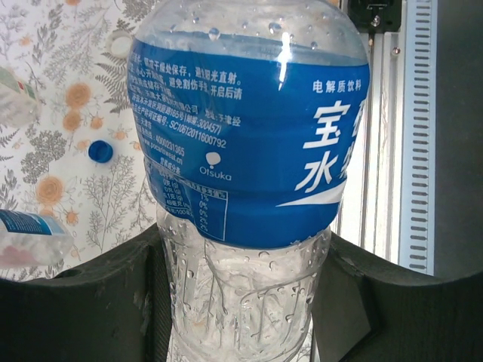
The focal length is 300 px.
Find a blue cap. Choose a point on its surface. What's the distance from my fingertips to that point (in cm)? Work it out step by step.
Where the fingertips would meet: at (241, 218), depth ≈ 14.9 cm
Blue cap: at (99, 150), depth ≈ 41.3 cm
Ahead = object depth - fingertip depth = 41.3 - 14.9 = 26.4 cm
Right of the fingertips ≈ -19.6 cm
Down from the fingertips ≈ -6.3 cm
Total distance = √(ahead² + right² + down²) = √(26.4² + (-19.6)² + (-6.3)²) = 33.5 cm
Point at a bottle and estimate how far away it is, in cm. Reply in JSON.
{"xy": [247, 90], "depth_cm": 5.6}
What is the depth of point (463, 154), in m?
0.37
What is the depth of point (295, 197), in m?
0.07
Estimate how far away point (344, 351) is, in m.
0.08
